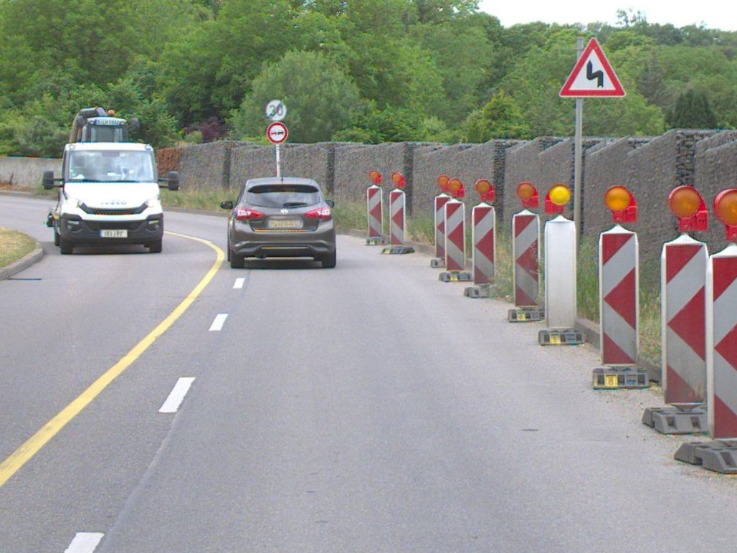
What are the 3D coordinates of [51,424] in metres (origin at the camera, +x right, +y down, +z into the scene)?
(-2.12, 0.99, 16.49)

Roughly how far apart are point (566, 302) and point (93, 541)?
1318cm

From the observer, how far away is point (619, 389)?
61.6 feet

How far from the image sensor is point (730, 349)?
15.7 m

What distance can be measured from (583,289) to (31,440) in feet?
31.1

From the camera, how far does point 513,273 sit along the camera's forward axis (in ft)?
106

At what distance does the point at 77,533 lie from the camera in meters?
11.3

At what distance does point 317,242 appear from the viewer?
132ft

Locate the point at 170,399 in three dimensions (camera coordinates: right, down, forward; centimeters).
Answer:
(-148, 91, 1840)

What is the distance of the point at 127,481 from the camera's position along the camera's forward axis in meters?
13.3

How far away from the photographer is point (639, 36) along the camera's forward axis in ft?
98.7

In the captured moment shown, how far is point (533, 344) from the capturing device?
78.5ft

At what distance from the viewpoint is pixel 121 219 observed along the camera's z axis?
48147mm

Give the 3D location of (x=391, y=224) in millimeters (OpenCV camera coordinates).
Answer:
(487, -1061, 50810)
